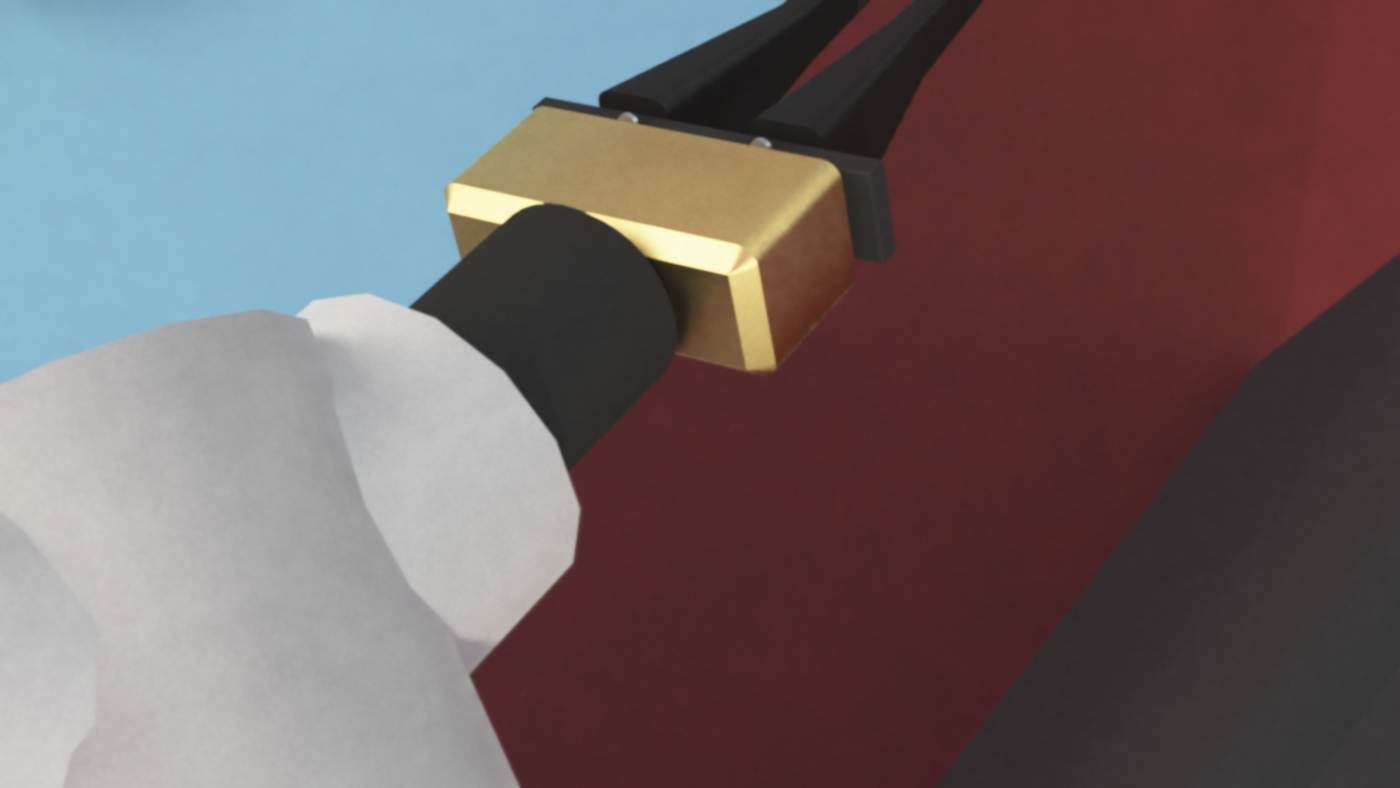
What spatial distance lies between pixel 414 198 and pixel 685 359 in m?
0.890

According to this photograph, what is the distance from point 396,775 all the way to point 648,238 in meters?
0.138

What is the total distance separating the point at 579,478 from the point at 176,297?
88.7cm

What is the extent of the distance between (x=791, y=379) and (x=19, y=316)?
3.091 ft

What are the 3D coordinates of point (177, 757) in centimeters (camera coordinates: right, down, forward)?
(-7.9, 5.5, 36.9)

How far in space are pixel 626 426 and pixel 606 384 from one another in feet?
4.307

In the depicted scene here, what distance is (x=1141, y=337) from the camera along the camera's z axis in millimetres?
1784

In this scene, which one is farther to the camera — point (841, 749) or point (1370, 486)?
point (841, 749)

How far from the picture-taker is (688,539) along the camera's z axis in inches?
69.40

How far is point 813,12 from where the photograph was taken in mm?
561

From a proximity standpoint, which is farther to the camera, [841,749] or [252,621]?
[841,749]

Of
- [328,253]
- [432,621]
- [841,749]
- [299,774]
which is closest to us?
[299,774]

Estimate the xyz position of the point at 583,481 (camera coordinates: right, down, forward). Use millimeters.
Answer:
(-85, 64, 1770)

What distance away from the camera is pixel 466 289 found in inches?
18.08

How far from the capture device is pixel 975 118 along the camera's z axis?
1.811m

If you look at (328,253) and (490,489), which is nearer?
(490,489)

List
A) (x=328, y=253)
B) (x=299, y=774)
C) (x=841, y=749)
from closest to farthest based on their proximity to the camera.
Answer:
(x=299, y=774), (x=328, y=253), (x=841, y=749)

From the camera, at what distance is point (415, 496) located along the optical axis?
41.3 centimetres

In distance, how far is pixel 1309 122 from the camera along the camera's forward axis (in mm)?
1809

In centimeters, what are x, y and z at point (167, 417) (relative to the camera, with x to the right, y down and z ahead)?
(-8.4, 0.4, 38.3)

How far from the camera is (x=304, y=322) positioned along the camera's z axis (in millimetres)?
422

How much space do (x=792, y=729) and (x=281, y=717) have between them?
138.6 centimetres

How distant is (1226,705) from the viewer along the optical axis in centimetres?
85.3
